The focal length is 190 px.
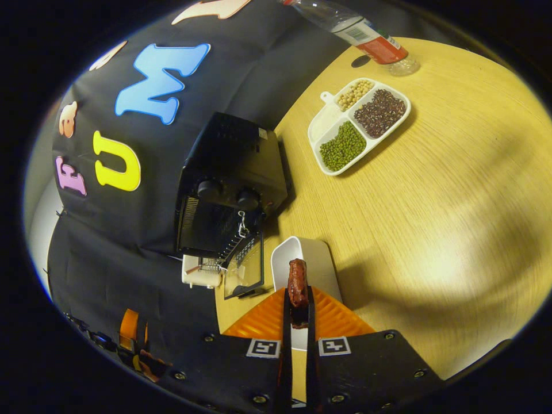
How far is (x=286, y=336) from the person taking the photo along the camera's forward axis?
0.238ft

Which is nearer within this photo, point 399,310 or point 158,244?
point 399,310

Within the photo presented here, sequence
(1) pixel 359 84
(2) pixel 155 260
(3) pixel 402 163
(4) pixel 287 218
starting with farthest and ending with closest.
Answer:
(2) pixel 155 260 > (4) pixel 287 218 > (1) pixel 359 84 > (3) pixel 402 163

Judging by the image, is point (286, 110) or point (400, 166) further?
point (286, 110)

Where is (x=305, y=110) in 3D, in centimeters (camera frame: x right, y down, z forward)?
(5.8, -24.4, 35.2)

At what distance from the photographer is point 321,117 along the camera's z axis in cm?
25.2

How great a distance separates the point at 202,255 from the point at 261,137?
0.359 m

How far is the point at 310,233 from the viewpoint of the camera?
245 millimetres

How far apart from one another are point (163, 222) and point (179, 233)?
0.587 m

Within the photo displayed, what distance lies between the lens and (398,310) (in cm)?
10.5

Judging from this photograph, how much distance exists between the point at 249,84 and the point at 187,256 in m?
0.695

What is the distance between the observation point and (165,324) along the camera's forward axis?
90.0cm

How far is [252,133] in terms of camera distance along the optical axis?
367 mm

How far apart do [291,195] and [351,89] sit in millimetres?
222

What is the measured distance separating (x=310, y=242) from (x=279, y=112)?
0.432 meters

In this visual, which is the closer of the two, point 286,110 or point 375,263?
point 375,263

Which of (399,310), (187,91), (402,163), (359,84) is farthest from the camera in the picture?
(187,91)

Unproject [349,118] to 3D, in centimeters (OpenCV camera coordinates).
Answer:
(8.8, -12.8, 19.3)

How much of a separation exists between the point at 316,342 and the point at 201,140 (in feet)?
1.044

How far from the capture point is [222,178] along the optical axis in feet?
0.825

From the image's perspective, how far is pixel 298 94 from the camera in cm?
40.0

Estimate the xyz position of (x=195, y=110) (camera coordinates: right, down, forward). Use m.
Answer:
(-0.250, -0.328, 0.444)

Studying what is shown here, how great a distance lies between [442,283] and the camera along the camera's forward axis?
0.266 ft
